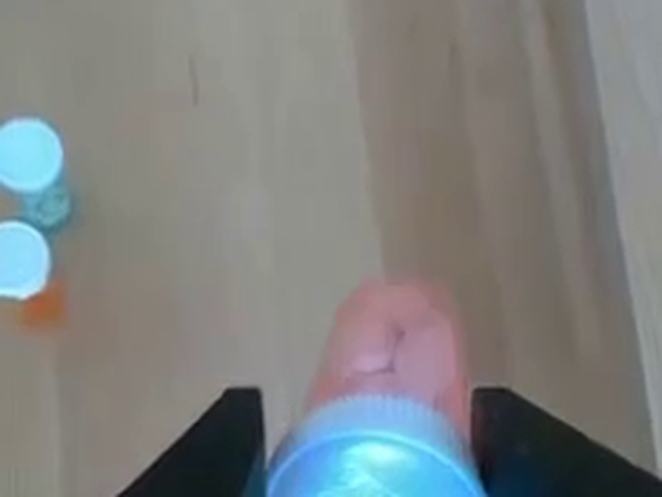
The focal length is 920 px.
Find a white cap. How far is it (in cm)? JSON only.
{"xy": [12, 258], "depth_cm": 32.6}
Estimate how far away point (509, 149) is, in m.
0.422
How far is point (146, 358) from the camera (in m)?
0.382
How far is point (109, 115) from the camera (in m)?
0.407
